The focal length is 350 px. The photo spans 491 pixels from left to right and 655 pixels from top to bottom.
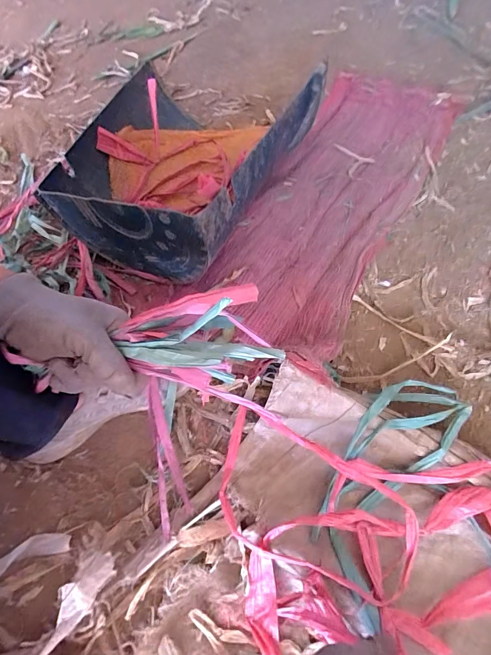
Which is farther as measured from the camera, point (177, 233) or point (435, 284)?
point (435, 284)

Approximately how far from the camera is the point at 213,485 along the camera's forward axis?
39.4 centimetres

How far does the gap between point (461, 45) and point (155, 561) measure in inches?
47.22

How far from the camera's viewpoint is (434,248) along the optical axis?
0.558 meters

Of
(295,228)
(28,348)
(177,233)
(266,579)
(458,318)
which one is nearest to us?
(28,348)

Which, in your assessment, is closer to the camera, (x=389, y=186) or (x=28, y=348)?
(x=28, y=348)

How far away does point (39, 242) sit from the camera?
0.615 m

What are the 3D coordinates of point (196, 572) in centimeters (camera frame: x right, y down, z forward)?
(-5.0, 25.1, 35.6)

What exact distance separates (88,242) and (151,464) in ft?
1.160

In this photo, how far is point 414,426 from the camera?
1.254 ft

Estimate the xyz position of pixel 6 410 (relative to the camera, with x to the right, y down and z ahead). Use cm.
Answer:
(-19.6, 6.8, 28.5)

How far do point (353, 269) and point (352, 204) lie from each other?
14.6cm

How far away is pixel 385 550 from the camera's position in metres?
0.360

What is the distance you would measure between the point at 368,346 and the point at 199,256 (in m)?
0.259

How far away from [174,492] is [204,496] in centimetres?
4.1

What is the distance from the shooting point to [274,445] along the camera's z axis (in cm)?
40.8

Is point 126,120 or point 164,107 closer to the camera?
point 126,120

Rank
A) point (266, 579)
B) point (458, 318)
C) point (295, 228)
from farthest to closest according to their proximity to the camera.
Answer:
point (295, 228), point (458, 318), point (266, 579)

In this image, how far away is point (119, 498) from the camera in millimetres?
402

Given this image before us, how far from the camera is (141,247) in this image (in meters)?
0.503

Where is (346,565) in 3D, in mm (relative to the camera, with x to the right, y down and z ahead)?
(101, 238, 347)

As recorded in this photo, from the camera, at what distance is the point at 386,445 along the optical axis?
1.286ft

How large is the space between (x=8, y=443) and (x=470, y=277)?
63.1 centimetres
